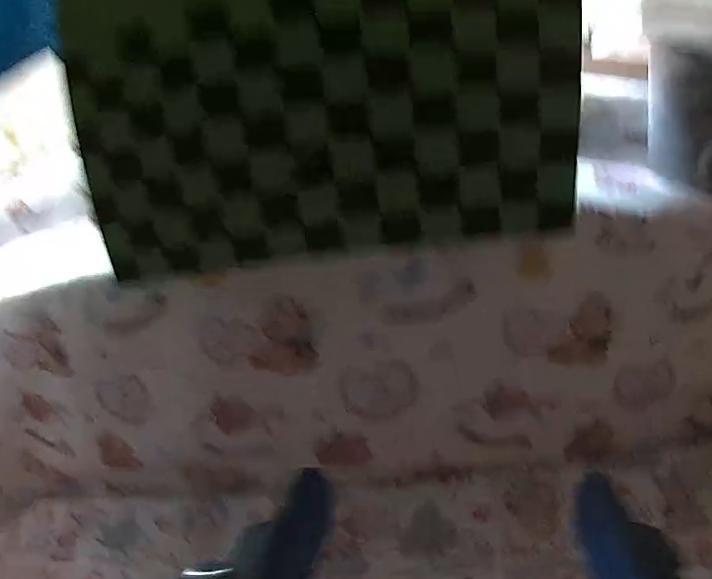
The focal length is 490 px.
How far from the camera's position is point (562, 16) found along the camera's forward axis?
0.125 m

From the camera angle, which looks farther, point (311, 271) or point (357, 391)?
point (357, 391)

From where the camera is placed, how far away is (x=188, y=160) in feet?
0.502

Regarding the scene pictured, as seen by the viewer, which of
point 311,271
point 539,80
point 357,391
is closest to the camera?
point 539,80

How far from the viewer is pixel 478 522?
214 millimetres

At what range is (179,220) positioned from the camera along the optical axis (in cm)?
16.4

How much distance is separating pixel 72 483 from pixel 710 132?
0.412 metres

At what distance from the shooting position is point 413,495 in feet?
0.773

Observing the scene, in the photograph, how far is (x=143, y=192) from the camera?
15.8 cm

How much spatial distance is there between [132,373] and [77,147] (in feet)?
0.377

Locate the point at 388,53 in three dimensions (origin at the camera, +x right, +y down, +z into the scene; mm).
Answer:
(7, -71, 135)

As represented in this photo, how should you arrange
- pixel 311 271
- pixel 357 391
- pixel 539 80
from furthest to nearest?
pixel 357 391 → pixel 311 271 → pixel 539 80

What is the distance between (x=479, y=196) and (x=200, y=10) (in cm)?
10.9

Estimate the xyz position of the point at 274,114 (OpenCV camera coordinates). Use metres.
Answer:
(-0.027, -0.054, 0.145)

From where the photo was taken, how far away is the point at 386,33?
13.2cm

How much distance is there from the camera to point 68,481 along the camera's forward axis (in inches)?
10.35

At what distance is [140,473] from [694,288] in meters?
0.309

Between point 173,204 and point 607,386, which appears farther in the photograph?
point 607,386

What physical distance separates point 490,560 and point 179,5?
0.250 meters

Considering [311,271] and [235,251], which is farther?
[311,271]

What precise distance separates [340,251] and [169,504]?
188 mm

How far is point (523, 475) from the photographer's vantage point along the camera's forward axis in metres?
0.234

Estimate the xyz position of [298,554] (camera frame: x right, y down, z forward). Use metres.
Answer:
(-0.013, 0.053, 0.089)
